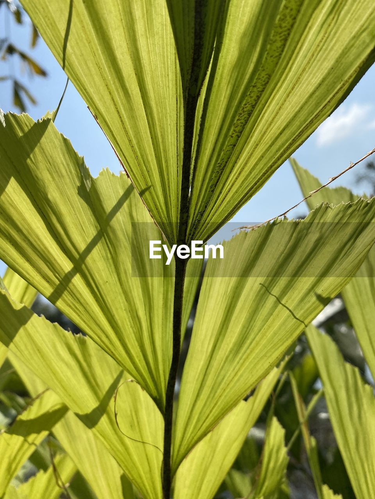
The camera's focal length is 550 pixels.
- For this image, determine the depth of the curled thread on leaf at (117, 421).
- around 41.2 centimeters
